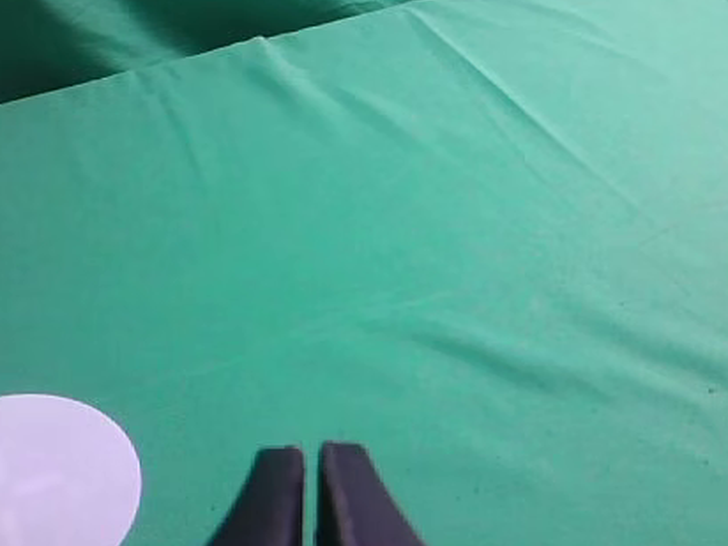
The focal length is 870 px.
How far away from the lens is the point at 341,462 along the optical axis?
111 millimetres

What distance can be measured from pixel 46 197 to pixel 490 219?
29.8 centimetres

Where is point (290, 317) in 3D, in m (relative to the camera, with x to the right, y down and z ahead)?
(-0.040, 0.024, 0.468)

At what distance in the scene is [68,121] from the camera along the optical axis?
667mm

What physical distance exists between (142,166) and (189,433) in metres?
0.259

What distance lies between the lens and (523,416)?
15.84 inches

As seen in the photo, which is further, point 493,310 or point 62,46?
point 62,46

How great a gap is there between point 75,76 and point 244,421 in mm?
447

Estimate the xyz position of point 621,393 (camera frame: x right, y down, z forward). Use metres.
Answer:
(0.117, 0.055, 0.409)

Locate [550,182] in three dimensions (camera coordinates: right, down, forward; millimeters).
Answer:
(114, -56, 549)

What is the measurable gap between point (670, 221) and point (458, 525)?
23.9cm

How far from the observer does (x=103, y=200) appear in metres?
0.574

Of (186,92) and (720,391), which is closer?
(720,391)

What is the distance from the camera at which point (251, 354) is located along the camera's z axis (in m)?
0.447

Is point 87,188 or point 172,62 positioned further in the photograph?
point 172,62

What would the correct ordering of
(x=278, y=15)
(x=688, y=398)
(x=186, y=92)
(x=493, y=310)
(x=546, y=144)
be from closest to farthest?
1. (x=688, y=398)
2. (x=493, y=310)
3. (x=546, y=144)
4. (x=186, y=92)
5. (x=278, y=15)

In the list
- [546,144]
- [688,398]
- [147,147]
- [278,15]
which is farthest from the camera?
[278,15]

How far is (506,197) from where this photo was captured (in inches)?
21.28

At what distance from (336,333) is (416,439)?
0.271 feet

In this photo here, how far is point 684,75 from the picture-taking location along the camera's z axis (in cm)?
64.2

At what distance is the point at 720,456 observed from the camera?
0.379 m

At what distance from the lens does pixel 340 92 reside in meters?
0.665

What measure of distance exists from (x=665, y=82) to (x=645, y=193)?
145 mm
